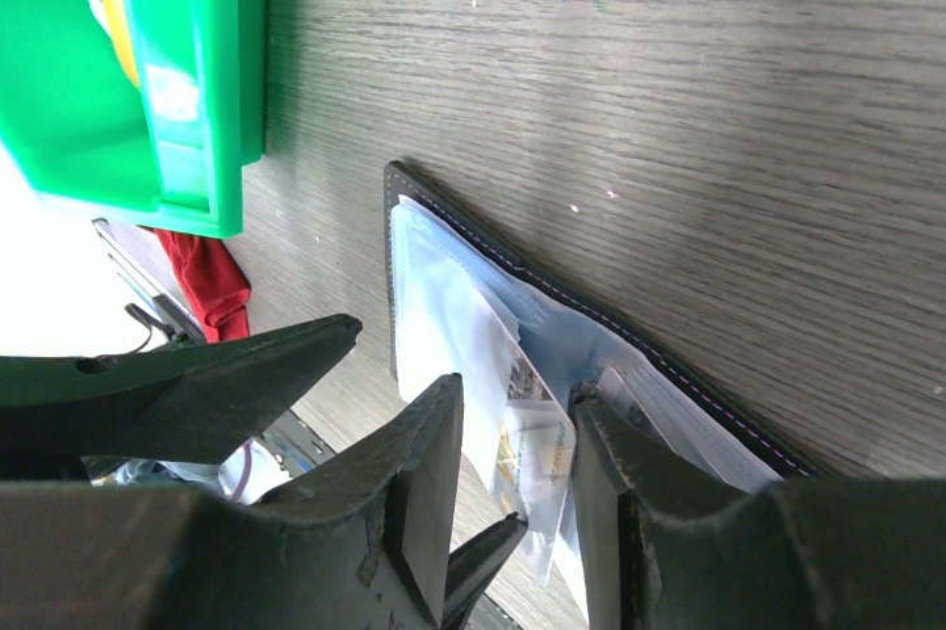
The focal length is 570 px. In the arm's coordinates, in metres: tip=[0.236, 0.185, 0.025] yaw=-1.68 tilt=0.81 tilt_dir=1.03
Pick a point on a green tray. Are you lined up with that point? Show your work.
Green tray: pixel (132, 156)
Spot straight below the gripper: (523, 384)
Gap right in the picture ≈ -0.186 m
Gap up in the picture ≈ 0.031 m
Picture right, in the arm's axes = (cos(yaw), sin(yaw)) = (cos(-1.68), sin(-1.68)) = (-0.109, -0.994)
Picture up, in the arm's axes = (-sin(yaw), cos(yaw)) = (0.994, -0.109)
Move = gap right × picture right + gap up × picture up = -0.186 × (-0.109, -0.994) + 0.031 × (0.994, -0.109) = (0.051, 0.182) m
New position = tip + move = (0.236, 0.185) + (0.051, 0.182) = (0.287, 0.367) m
Length of the move = √(0.051² + 0.182²) = 0.189 m
Lined up (within 0.02 m)? 0.189 ≥ 0.02, so no
